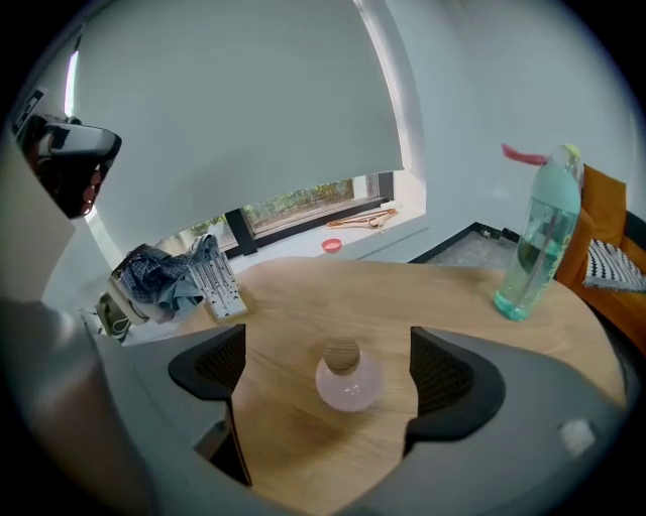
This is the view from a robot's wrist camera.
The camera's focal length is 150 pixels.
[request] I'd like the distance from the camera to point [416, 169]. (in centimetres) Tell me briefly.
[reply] The estimated depth of point [416, 169] from the camera is 67.0 cm.
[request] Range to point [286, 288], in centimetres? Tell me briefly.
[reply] Point [286, 288] is at a depth of 35.8 cm.
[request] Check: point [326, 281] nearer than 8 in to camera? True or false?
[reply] False
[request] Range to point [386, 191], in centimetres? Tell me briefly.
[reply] The distance from the camera to point [386, 191] is 94.8 cm.
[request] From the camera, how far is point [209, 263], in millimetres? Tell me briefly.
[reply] The distance between the lens and point [209, 263] is 268 mm.
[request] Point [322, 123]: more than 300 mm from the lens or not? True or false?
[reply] True
